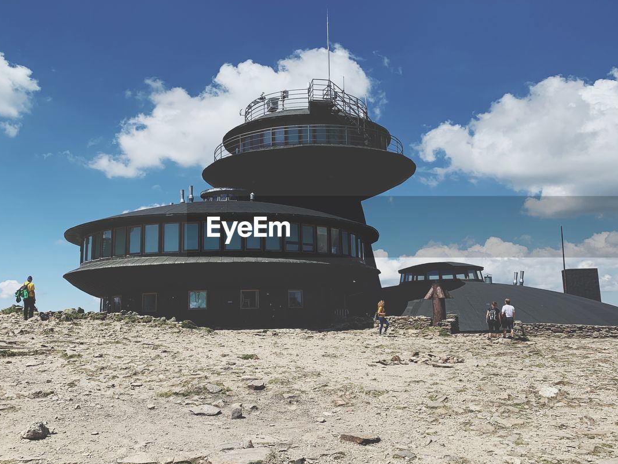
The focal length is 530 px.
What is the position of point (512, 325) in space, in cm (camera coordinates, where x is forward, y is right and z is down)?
(2869, 1082, 498)

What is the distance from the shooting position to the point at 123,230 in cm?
3317

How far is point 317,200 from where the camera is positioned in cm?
4781

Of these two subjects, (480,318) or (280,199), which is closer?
(480,318)

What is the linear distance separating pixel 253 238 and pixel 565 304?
24.3 metres

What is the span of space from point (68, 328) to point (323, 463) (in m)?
20.0

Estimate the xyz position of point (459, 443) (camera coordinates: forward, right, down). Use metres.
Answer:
(10.75, 2.99, 4.21)

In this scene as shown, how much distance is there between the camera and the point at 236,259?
104 feet

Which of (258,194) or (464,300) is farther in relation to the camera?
(258,194)

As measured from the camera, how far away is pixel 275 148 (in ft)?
148

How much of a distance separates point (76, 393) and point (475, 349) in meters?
17.6

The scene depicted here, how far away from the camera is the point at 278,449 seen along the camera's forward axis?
9.89 m

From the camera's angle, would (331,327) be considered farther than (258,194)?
No

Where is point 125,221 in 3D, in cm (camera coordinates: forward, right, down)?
(3286, -1140, -65)

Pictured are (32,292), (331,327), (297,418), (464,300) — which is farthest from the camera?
(464,300)

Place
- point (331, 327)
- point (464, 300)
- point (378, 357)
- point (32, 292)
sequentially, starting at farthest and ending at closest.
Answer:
1. point (464, 300)
2. point (331, 327)
3. point (32, 292)
4. point (378, 357)

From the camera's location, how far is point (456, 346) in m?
25.8

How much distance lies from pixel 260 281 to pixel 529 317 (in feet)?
60.8

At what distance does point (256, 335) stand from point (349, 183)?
2291 cm

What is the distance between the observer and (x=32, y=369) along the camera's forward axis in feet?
52.2

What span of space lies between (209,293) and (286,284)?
4859 millimetres

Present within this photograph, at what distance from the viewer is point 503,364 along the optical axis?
2057 centimetres

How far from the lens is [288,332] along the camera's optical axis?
30.1 metres
